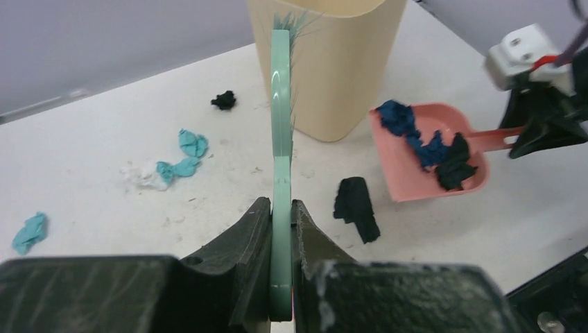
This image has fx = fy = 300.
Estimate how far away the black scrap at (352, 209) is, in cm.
49.7
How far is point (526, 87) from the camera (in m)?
0.28
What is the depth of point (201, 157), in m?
0.57
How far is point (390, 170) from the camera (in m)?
0.38
